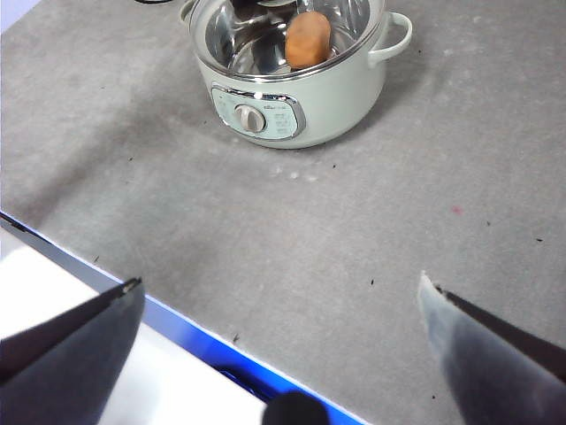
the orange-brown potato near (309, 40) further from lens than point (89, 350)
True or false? true
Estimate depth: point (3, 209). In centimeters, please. 57.5 cm
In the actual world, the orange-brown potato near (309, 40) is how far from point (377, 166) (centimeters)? 18.3 cm
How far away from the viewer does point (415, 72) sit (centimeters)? 58.2 cm
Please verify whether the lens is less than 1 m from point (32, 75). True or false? true
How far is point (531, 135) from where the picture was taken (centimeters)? 49.9 cm
